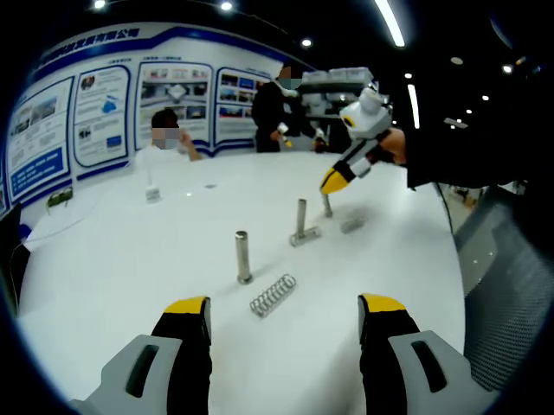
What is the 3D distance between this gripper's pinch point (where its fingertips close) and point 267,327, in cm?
4.6

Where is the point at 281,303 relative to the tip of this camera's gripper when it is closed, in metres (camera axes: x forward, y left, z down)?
(0.044, 0.003, 0.029)

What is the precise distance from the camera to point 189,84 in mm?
1553

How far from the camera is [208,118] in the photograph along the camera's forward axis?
6.337ft

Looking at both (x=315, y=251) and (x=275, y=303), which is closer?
(x=275, y=303)

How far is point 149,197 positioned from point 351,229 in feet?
1.401

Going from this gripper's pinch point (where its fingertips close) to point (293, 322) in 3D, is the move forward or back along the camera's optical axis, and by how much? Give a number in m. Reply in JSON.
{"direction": "forward", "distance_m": 0.024}

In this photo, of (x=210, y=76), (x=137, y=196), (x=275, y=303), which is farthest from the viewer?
(x=210, y=76)

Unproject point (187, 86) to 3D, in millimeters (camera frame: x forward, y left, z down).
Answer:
(1551, 1089, -1462)

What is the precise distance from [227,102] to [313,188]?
2.193 meters

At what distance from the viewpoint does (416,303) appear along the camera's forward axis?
143 mm

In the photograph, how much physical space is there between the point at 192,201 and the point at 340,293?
1.166ft

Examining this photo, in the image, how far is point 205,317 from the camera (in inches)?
3.21

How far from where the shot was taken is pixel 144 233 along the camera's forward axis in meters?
0.243

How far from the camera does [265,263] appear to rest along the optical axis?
213 mm

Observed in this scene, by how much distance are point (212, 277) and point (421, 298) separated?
24.2cm

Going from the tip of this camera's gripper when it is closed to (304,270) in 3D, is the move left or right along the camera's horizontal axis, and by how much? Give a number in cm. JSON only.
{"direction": "right", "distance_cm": 2.3}

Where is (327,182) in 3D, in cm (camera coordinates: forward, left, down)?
(28.9, -7.5, -4.7)

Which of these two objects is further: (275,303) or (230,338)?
(275,303)

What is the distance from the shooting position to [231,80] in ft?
6.300

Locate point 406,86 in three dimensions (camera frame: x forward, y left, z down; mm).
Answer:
(2827, -2979, -3008)

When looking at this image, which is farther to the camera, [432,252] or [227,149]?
[227,149]

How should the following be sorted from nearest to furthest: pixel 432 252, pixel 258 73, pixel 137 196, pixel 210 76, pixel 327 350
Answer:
pixel 327 350, pixel 432 252, pixel 137 196, pixel 210 76, pixel 258 73

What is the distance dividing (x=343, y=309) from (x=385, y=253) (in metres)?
0.129

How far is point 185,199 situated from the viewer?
392mm

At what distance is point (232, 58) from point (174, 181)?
2.326m

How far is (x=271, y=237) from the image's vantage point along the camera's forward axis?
26.8 centimetres
